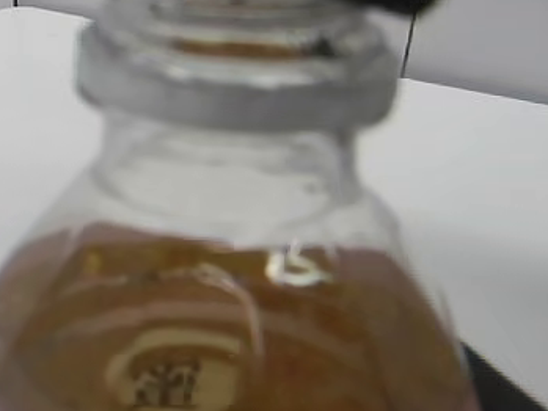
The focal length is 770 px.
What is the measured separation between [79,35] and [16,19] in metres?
0.10

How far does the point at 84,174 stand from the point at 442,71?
317 mm

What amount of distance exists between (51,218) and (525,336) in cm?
22.0

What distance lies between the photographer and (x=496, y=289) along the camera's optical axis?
37.2cm

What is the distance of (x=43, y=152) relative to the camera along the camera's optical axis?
441mm

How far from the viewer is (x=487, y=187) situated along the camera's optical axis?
458mm

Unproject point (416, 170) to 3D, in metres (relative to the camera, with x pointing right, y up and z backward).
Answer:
(0.083, 0.021, -0.468)

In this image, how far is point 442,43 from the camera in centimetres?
60.3

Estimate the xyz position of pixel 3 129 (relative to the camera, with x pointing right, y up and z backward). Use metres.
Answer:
(-0.167, 0.047, -0.461)

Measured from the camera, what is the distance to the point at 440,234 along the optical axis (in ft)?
1.34

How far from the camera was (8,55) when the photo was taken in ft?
1.86

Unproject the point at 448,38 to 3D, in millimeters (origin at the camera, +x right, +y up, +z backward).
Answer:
(131, 127, -600)

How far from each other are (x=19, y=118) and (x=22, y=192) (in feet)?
0.31

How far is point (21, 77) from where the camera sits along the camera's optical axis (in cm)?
53.4

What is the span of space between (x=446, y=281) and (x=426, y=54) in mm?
286

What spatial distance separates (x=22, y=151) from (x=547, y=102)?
383mm

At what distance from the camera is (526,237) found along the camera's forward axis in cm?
41.5

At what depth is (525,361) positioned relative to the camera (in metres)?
0.33
